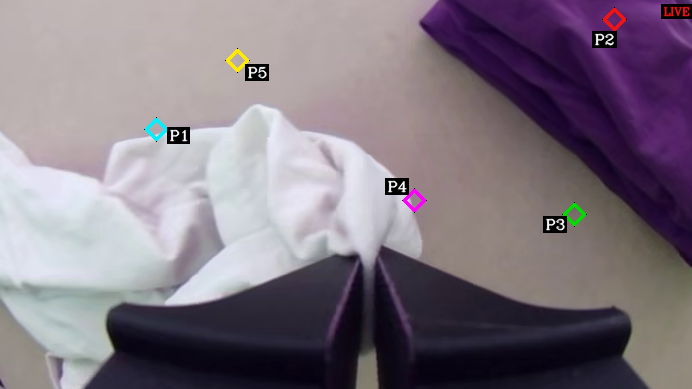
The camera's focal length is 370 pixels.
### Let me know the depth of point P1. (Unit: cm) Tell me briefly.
The estimated depth of point P1 from the camera is 21.1 cm.

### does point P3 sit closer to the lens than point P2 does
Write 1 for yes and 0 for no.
0

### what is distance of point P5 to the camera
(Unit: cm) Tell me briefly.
The camera sees point P5 at a depth of 21.5 cm.

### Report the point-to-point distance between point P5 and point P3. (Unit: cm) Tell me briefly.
The distance separating point P5 and point P3 is roughly 24.8 cm.

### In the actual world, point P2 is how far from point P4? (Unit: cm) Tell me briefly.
A string stretched from point P2 to point P4 would measure 16.3 cm.

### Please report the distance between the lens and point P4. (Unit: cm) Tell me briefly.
The distance between the lens and point P4 is 21.5 cm.

